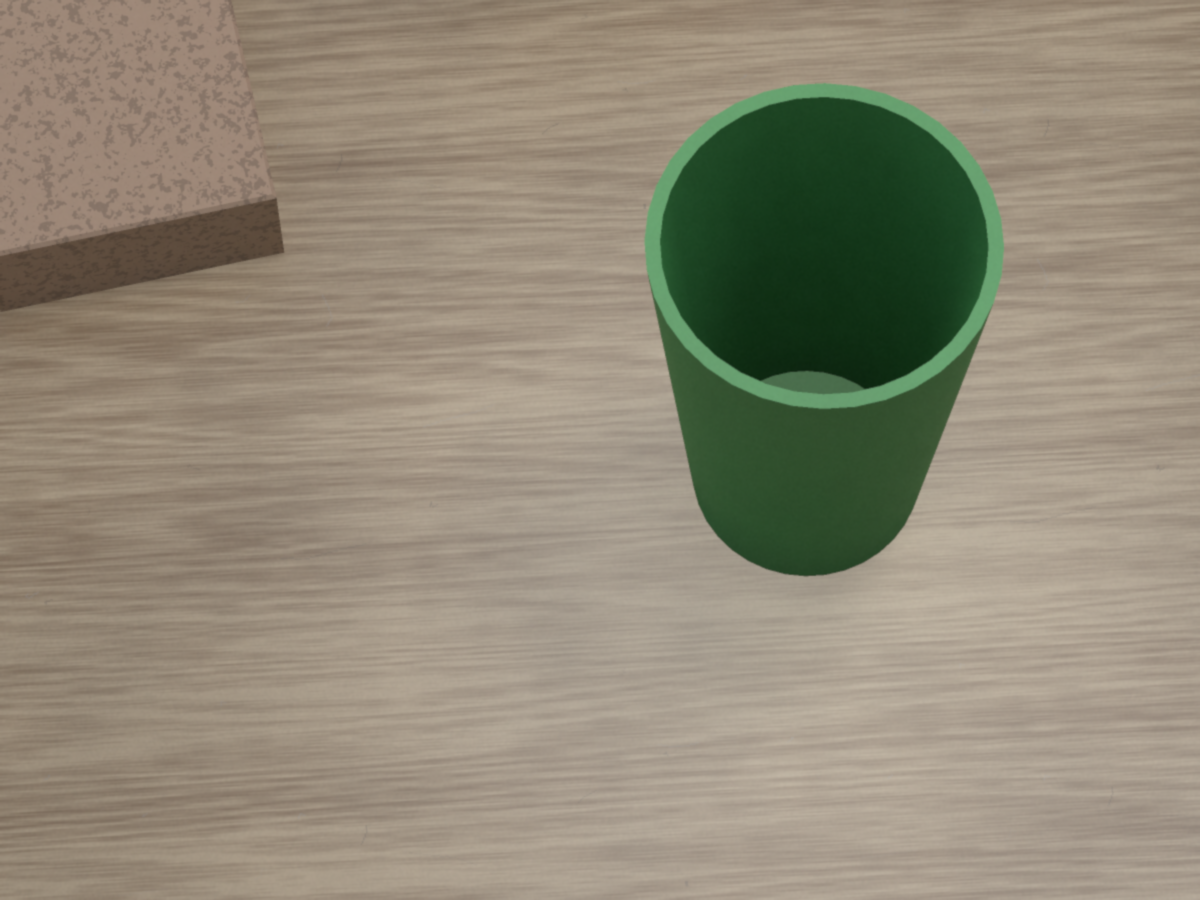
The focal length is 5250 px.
distance camera the cup at (818, 299)
a. 110 cm
b. 288 cm
c. 468 cm
d. 178 cm
=> a. 110 cm
What is the true 3D distance from the cup at (818, 299) to the point at (714, 451)?
a. 3 cm
b. 1 cm
c. 6 cm
=> c. 6 cm
Quick check: how far is the point at (125, 178) from the point at (930, 335)?
a. 11 cm
b. 18 cm
c. 4 cm
d. 7 cm
=> b. 18 cm
I'd like to know the distance between the point at (865, 6) and the point at (736, 202).
a. 6 cm
b. 59 cm
c. 12 cm
d. 27 cm
=> c. 12 cm
the depth at the point at (98, 521)?
a. 178 cm
b. 112 cm
c. 285 cm
d. 456 cm
=> b. 112 cm
please estimate depth for the point at (714, 451)
a. 336 cm
b. 188 cm
c. 601 cm
d. 105 cm
=> d. 105 cm
Report the point-to-point distance between the point at (98, 521) and the point at (1016, 39).
a. 5 cm
b. 9 cm
c. 23 cm
d. 14 cm
=> c. 23 cm
How much distance separates the camera from the point at (930, 335)?
a. 69 cm
b. 108 cm
=> b. 108 cm
